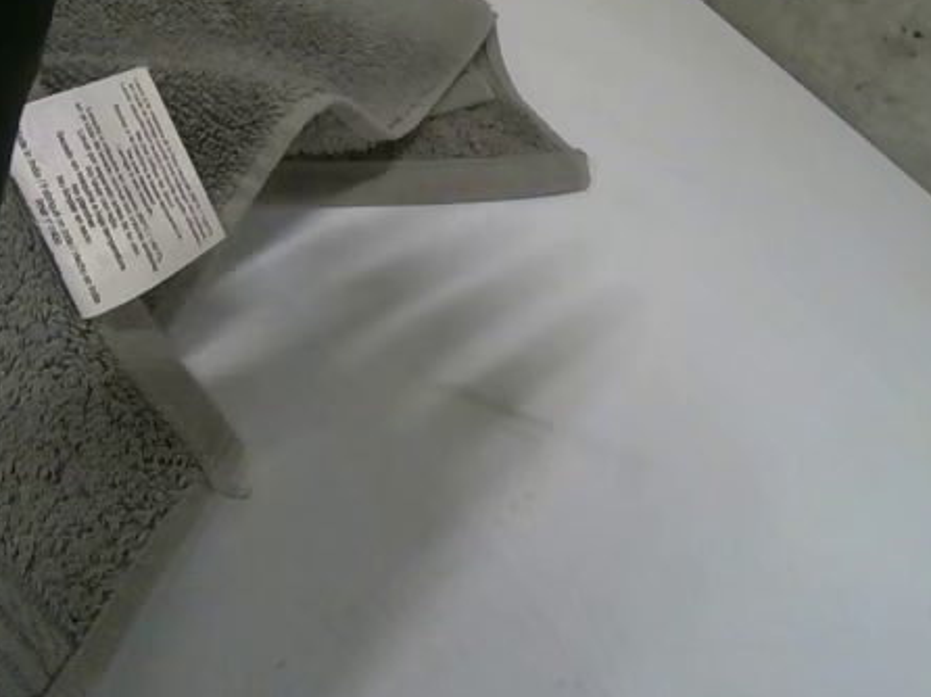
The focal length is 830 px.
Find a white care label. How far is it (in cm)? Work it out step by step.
Pixel: (101, 165)
Edge pixels: (65, 93), (156, 283)
Size in pixels = √((156 − 65)² + (283 − 93)²) = 211 px
Physical size ≈ 4.5 cm
Depth = focal length × physical size / size in pixels = 830 × 4.5 / 211 = 17.7 cm
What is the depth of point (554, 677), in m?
0.208
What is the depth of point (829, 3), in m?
0.628
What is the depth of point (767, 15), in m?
0.659
